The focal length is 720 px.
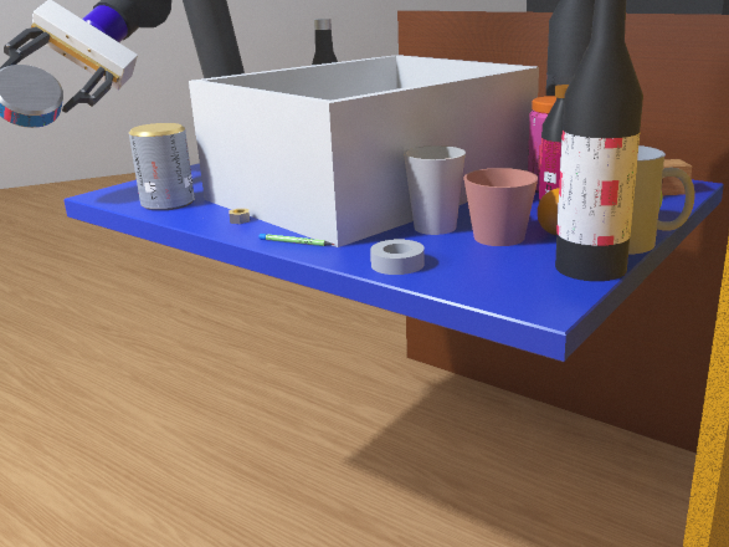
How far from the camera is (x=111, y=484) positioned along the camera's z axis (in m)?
1.563

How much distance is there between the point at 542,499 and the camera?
4.688 ft

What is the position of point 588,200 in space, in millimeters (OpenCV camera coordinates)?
(223, -73, 703)

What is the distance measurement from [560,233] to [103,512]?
45.42 inches

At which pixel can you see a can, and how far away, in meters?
(26, 96), 0.978 meters

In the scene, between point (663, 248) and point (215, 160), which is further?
point (215, 160)

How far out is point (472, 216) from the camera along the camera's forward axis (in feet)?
2.775

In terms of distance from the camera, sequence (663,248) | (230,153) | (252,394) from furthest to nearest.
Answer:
1. (252,394)
2. (230,153)
3. (663,248)

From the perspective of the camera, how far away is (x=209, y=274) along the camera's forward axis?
2619mm

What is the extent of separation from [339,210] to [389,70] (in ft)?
1.559

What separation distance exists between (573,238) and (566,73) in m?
0.414

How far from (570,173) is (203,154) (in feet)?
1.793

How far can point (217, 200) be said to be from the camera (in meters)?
1.039

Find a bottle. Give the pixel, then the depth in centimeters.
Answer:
[600,144], 67.8 centimeters

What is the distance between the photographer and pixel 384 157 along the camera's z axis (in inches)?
34.35

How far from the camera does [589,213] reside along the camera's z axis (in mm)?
707

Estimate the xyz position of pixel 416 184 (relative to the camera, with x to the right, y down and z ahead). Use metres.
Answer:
(0.063, -0.107, 0.864)

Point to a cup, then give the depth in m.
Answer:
(435,187), 0.855 m

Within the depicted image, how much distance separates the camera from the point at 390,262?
770 mm
